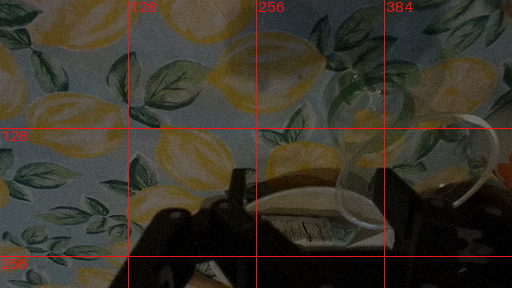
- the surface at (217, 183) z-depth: 0.31 metres
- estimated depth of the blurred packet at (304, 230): 0.32 metres
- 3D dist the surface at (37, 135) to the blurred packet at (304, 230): 0.27 metres
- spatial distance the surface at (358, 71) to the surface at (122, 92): 0.20 metres
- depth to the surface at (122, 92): 0.24 metres
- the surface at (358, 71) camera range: 0.25 metres
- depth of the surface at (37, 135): 0.25 metres
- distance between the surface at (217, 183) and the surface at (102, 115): 0.13 metres
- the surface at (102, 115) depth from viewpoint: 0.25 metres
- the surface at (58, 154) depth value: 0.27 metres
